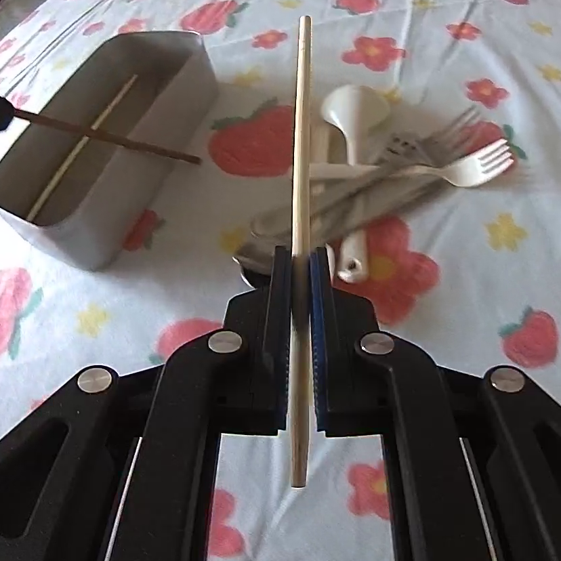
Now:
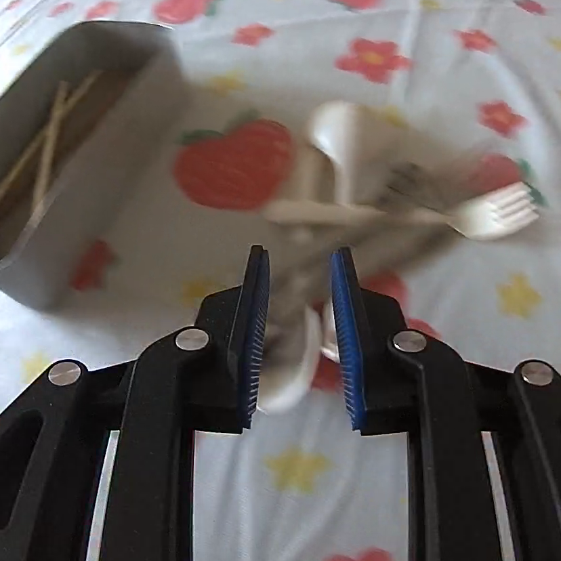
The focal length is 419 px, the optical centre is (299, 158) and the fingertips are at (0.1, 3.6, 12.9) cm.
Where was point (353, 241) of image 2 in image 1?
[360, 190]
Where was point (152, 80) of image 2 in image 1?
[185, 79]
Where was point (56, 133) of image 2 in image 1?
[103, 127]
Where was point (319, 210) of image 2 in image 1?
[331, 169]
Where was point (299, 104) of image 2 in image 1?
[312, 91]
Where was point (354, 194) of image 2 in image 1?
[359, 155]
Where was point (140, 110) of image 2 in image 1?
[176, 103]
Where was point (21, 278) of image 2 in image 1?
[82, 235]
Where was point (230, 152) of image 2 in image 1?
[256, 132]
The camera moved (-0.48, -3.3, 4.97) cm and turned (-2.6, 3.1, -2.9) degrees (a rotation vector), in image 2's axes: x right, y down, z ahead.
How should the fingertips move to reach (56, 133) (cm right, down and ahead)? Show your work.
In image 1: (103, 127)
Lens distortion: large, but it mostly cancels out here
With the camera's turn undone = (103, 127) rotated by (2.6, -3.1, 2.9) degrees = (76, 96)
Shift in y = 96 - 133 = -37 px
Pixels from centre = 96 - 158 = -62 px
Depth = (focal length * move down - pixels from centre * move ahead) / shift = (419 * (-3.3) - (-62) * 4.97) / (-37) = (-1382.7 - (-308.14)) / (-37) = -1074.56 / (-37) = 29.0 cm
Right of the camera: about -19.2 cm
Down from the camera: about -2.0 cm
From the fingertips = (right, down, depth) - fingertips = (-19.2, -2.0, 29.0) - (0.1, 3.6, 12.9) = (-19.3, -5.6, 16.1) cm
Between the fingers? no
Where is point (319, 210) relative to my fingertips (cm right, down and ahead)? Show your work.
In image 1: (331, 169)
Lens distortion: small
With the camera's turn undone = (331, 169) rotated by (2.6, -3.1, 2.9) degrees = (308, 151)
Shift in y = 151 - 210 = -59 px
Pixels from centre = 151 - 158 = -7 px
Depth = (focal length * move down - pixels from centre * move ahead) / shift = (419 * (-3.3) - (-7) * 4.97) / (-59) = (-1382.7 - (-34.79)) / (-59) = -1347.91 / (-59) = 22.8 cm
Right of the camera = (x - centre x) * depth / focal length = (319 - 299) * 22.8 / 419 = 1.1 cm
Down from the camera = (y - centre y) * depth / focal length = (210 - 158) * 22.8 / 419 = 2.8 cm
From the fingertips = (right, down, depth) - fingertips = (1.1, 2.8, 22.8) - (0.1, 3.6, 12.9) = (1.0, -0.8, 9.9) cm
Between the fingers? no
